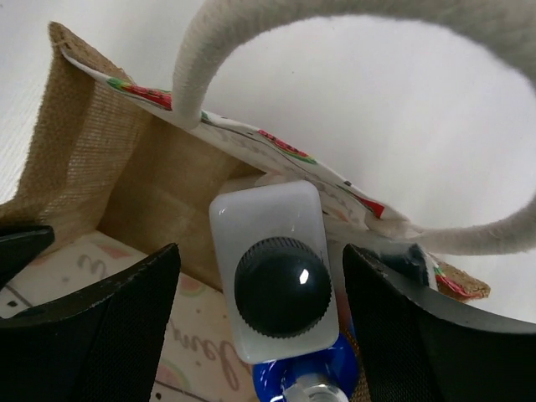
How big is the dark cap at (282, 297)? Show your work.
Actual size ≈ 3.5 cm
Opposite edges: (282, 237), (282, 337)
Apparent size = 337 − 237 = 100 px
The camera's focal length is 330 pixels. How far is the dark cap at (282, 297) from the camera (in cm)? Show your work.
Distance = focal length × actual size ÷ apparent size = 330 × 3.5 ÷ 100 = 11.6 cm
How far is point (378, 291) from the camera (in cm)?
10.2
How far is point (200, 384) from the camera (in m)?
0.177
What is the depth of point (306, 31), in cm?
27.6
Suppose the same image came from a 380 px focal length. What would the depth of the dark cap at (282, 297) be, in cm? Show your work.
Distance = focal length × actual size ÷ apparent size = 380 × 3.5 ÷ 100 = 13.3 cm
